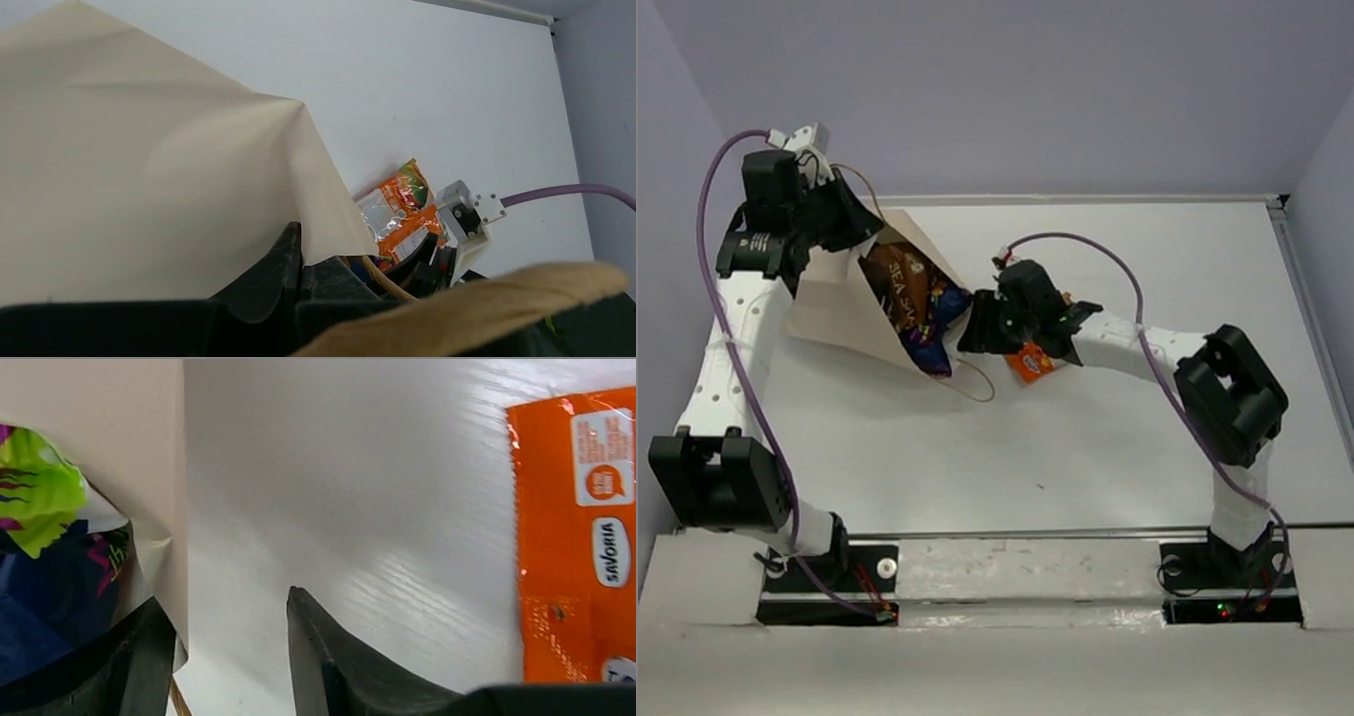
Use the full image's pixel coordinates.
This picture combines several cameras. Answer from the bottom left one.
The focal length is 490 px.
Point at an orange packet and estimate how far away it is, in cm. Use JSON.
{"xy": [575, 595], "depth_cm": 15.4}
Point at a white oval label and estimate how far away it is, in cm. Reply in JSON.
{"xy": [610, 552], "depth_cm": 14.6}
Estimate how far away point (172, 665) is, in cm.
13.3
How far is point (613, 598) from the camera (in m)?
0.147
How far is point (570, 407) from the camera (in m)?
0.149
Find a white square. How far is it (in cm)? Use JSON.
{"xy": [602, 474], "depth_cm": 14.5}
